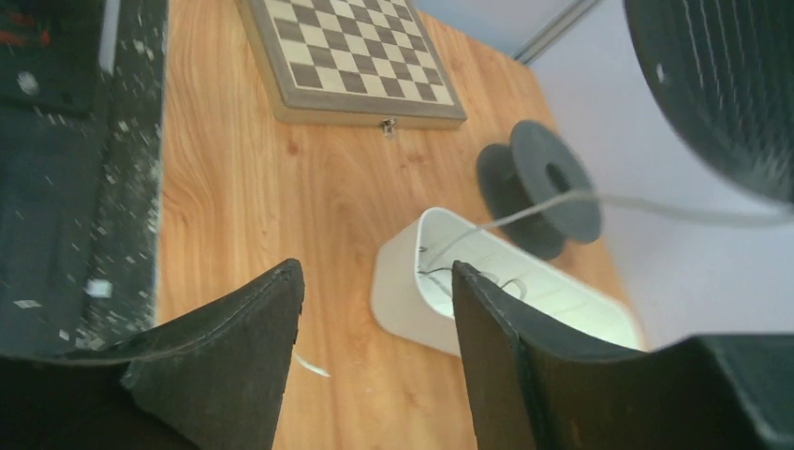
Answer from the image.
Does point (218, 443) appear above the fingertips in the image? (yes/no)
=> No.
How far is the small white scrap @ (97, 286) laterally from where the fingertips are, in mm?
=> 193 millimeters left.
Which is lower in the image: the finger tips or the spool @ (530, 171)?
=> The finger tips.
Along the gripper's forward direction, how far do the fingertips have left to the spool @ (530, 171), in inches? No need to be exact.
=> 12 inches.
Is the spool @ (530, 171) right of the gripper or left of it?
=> Right.
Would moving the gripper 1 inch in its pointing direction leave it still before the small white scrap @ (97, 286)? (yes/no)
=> Yes.
